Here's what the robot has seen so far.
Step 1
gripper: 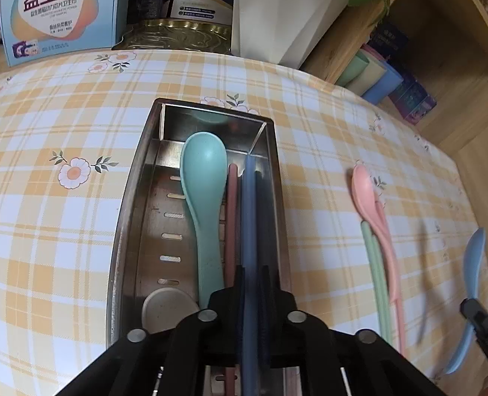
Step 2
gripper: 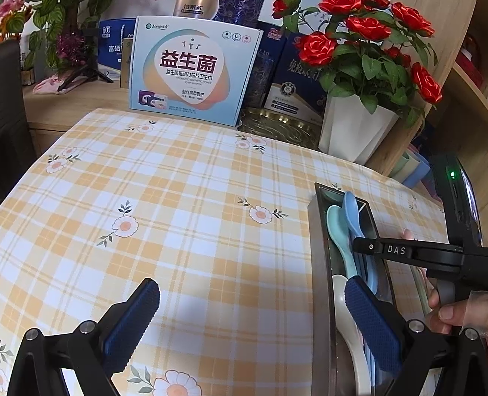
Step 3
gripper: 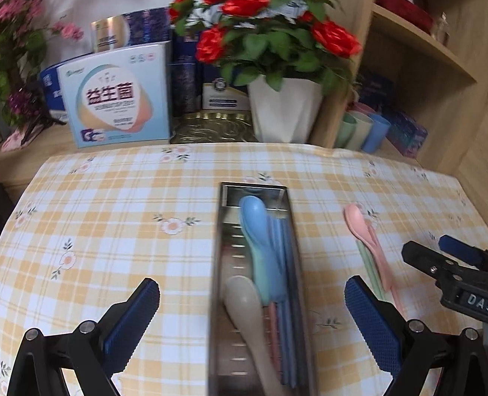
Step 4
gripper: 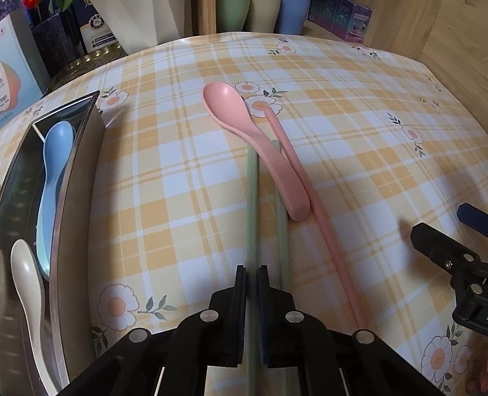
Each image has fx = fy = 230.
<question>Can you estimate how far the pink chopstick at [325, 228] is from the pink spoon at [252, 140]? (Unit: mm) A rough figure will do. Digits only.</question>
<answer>83</answer>
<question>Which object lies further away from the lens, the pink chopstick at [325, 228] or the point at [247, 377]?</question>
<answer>pink chopstick at [325, 228]</answer>
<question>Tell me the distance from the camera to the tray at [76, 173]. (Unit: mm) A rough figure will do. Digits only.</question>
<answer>131</answer>
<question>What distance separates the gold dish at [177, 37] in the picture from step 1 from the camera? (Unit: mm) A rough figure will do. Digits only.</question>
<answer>348</answer>
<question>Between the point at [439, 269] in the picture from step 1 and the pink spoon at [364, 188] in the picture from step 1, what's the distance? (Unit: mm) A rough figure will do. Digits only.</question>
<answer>188</answer>
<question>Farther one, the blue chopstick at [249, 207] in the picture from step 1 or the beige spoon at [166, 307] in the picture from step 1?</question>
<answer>blue chopstick</answer>
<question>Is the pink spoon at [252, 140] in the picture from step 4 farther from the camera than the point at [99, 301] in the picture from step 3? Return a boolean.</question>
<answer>False</answer>
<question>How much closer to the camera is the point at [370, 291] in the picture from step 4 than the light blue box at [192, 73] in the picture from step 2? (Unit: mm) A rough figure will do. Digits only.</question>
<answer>312</answer>
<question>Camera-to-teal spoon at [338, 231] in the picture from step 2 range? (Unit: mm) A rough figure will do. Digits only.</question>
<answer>289</answer>
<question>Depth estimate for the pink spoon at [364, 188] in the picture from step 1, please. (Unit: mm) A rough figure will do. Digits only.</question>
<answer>222</answer>
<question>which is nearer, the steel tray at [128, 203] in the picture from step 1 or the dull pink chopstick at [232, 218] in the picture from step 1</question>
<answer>steel tray</answer>
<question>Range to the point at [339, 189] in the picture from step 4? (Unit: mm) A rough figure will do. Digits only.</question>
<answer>164</answer>
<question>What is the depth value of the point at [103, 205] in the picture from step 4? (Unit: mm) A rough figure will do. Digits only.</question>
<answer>151</answer>
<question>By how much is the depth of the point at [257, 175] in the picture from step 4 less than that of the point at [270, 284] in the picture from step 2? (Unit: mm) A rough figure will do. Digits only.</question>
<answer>62</answer>
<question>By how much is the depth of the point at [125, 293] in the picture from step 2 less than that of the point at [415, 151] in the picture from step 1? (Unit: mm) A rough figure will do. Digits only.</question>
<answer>194</answer>
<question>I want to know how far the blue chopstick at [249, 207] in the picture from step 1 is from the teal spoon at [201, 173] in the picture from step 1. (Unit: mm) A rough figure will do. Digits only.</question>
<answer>44</answer>
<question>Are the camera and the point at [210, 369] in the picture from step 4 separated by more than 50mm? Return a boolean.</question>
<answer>True</answer>
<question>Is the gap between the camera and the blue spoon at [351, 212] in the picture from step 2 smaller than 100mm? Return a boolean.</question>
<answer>False</answer>
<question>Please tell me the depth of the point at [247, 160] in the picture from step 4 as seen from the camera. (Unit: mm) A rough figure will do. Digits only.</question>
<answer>174</answer>
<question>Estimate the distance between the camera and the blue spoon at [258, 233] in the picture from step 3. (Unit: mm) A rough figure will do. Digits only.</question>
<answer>288</answer>
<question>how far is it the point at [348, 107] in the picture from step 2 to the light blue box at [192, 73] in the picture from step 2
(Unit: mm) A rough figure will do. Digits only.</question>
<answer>330</answer>
